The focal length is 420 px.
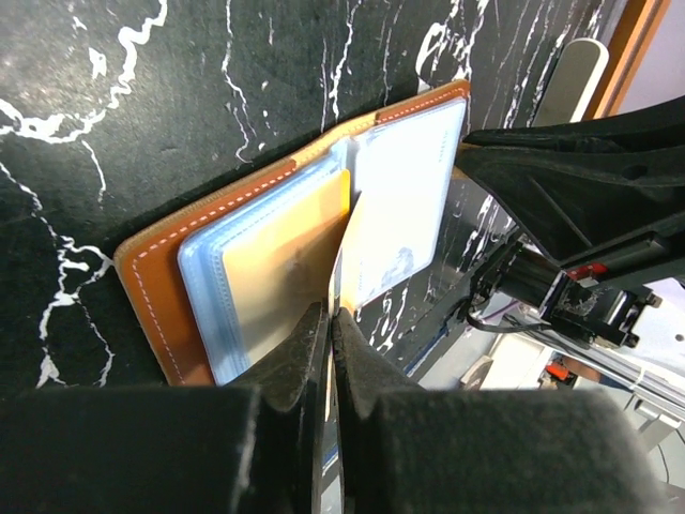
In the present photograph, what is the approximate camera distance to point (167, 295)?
0.108 m

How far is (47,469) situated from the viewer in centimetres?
3.0

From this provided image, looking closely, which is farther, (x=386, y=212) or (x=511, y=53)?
(x=511, y=53)

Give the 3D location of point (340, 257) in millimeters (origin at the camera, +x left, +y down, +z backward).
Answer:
(-2, -1, -156)

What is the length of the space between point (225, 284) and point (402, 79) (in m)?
0.106

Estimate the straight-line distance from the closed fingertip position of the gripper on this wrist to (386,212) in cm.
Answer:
5.3

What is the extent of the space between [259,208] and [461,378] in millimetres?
699

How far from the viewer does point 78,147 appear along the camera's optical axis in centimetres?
8.2

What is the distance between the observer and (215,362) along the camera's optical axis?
130mm

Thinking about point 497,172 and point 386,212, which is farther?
point 497,172

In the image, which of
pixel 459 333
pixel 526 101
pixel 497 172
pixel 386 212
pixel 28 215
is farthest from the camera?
pixel 459 333

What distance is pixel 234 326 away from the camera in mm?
128

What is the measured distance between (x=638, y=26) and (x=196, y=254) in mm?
455

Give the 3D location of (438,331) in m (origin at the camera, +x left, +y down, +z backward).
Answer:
(-0.104, 0.072, -0.420)

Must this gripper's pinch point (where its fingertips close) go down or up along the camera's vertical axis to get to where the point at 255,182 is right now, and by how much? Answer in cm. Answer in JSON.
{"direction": "up", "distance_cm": 4.0}

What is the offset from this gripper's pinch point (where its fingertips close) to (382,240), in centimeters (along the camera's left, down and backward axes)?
(-2.3, -2.7, -3.6)

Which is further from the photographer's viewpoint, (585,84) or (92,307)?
(585,84)

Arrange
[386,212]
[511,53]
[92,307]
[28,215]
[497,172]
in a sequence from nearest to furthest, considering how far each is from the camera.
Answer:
1. [28,215]
2. [92,307]
3. [386,212]
4. [497,172]
5. [511,53]

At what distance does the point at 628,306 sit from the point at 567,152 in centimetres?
31.1

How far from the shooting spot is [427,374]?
473 mm

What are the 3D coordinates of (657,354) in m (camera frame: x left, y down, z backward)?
(-0.316, 0.093, -0.405)

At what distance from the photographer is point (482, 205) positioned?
33.4cm

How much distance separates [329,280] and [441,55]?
0.351 feet

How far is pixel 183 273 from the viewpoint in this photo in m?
0.104

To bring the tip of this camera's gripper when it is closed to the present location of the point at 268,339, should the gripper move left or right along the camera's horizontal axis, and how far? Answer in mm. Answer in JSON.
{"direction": "left", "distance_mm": 21}

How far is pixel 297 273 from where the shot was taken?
142 mm

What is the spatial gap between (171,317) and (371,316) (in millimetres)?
155
